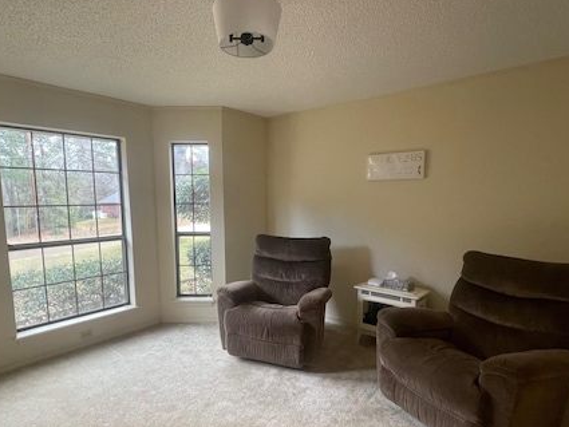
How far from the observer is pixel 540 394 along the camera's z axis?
171 centimetres

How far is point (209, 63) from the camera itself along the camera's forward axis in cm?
243

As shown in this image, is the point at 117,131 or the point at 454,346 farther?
the point at 117,131

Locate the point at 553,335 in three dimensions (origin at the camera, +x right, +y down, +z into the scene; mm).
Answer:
(1583, 735, 2068)

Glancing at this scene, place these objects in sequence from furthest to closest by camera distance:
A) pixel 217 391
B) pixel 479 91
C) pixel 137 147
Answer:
1. pixel 137 147
2. pixel 479 91
3. pixel 217 391

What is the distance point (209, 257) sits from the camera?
3.71 metres

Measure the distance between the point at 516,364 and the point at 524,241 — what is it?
4.46ft

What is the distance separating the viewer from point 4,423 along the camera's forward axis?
1.88 m

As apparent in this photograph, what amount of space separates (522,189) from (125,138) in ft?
11.4

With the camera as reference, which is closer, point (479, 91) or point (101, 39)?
point (101, 39)

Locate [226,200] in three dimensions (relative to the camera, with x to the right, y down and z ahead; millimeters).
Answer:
(-649, -130, 3661)

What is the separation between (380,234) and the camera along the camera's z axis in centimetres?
340

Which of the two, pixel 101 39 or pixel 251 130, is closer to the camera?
pixel 101 39

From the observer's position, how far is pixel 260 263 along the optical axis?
11.0 ft

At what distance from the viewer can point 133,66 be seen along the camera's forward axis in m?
2.42

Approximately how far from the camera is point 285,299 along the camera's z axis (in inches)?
125

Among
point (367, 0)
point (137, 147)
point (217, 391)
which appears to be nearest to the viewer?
point (367, 0)

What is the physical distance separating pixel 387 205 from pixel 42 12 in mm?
2921

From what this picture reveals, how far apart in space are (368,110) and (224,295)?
2.25 metres

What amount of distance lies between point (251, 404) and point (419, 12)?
251 centimetres

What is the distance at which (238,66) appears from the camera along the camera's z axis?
2.51m

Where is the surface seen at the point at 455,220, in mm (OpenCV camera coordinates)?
(1442, 76, 2989)

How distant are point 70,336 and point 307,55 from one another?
10.1 feet
